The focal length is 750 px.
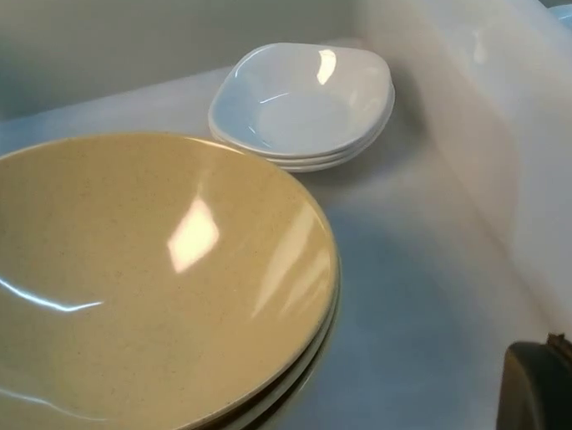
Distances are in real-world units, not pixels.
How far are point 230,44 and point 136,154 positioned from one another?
24.1 cm

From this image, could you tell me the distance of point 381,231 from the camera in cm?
50.5

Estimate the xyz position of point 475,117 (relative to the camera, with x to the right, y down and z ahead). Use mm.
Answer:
(121, -62, 481)

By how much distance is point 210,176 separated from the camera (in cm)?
44.2

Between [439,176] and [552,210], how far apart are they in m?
0.132

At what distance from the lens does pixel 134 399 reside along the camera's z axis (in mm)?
393

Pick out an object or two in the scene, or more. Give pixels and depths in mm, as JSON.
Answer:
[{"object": "tan bowls", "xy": [93, 290], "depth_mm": 437}]

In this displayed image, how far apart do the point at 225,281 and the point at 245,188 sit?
0.054 metres

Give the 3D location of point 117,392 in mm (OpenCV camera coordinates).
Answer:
(-89, 93, 397)

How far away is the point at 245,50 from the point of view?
66.4 centimetres

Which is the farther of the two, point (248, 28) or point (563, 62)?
point (248, 28)

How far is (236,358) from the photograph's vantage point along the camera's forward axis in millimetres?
390

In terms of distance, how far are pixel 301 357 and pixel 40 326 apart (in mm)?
169

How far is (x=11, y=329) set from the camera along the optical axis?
40.6 cm

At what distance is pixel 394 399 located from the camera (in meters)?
0.413

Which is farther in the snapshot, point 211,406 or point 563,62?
point 563,62

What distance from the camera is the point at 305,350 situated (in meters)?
0.326
